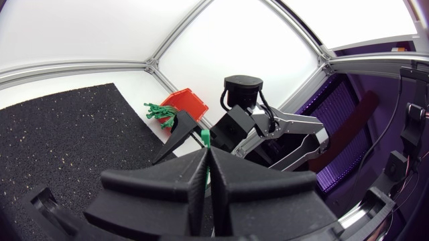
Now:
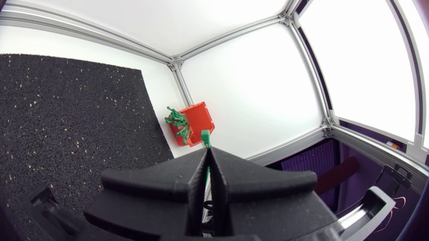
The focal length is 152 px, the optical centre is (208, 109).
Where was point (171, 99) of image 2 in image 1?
[157, 97]
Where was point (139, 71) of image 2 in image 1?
[112, 84]
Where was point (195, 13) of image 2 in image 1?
[140, 11]
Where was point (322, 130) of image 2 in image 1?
[322, 70]
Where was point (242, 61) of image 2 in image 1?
[211, 36]
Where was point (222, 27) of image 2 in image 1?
[177, 13]
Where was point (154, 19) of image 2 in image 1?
[106, 34]
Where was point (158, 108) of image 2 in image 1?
[140, 110]
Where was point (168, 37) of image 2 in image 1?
[130, 44]
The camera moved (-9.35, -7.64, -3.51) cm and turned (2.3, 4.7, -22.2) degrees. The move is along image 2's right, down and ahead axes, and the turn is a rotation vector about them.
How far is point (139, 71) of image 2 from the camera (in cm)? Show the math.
Match in image 1: (112, 84)
Lens distortion: too large to triangulate
Estimated depth ~ 50.1 cm
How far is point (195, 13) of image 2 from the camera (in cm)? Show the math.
Match in image 1: (140, 11)
Lens distortion: too large to triangulate
Estimated depth ~ 50.5 cm
